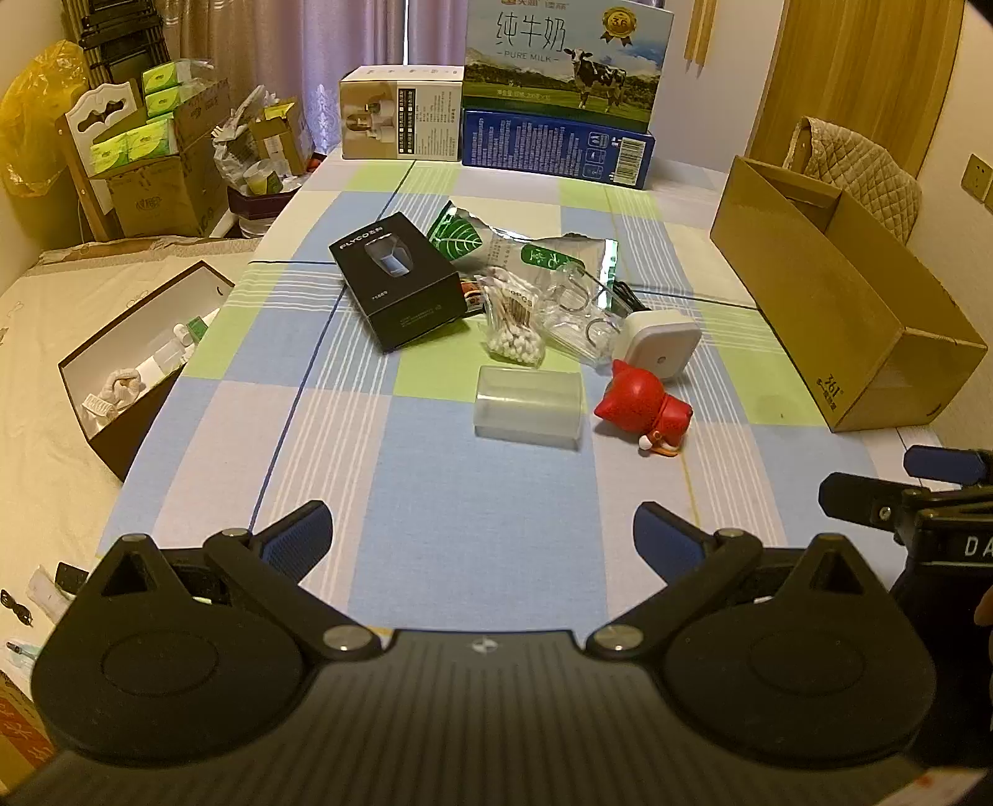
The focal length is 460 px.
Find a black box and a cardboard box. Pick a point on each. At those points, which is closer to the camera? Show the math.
Black box: at (404, 286), depth ≈ 34.9 cm
Cardboard box: at (880, 345), depth ≈ 27.4 cm
Comparison: 27.4 < 34.9
Answer: cardboard box
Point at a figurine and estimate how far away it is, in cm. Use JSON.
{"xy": [636, 401], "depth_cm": 30.8}
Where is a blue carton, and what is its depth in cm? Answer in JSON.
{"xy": [535, 144], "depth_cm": 59.6}
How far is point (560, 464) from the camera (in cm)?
31.0
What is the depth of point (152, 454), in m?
0.28
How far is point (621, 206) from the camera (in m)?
0.58
